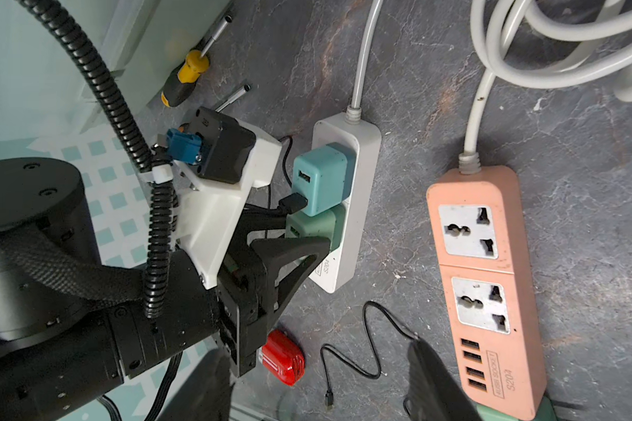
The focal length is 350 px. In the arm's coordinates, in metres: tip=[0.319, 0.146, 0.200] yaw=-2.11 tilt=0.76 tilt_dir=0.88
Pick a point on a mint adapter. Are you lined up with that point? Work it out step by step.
Mint adapter: at (321, 225)
Going straight down, the gripper lands at: (518, 188)
Offset right in the picture ≈ -0.126 m
Offset up in the picture ≈ -0.053 m
Picture right, in the arm's axes = (cos(yaw), sin(yaw)) = (cos(-2.11), sin(-2.11)) = (-0.513, -0.858)
Picture up, in the arm's axes = (-sin(yaw), cos(yaw)) = (0.858, -0.513)
Move = offset right × picture right + offset up × picture up = -0.126 × (-0.513, -0.858) + (-0.053) × (0.858, -0.513) = (0.019, 0.135) m
Goal = tip + move = (0.319, 0.146) + (0.019, 0.135) = (0.338, 0.281) m
Distance to move = √(0.019² + 0.135²) = 0.136 m
Lined up (within 0.02 m)? 0.136 ≥ 0.02, so no
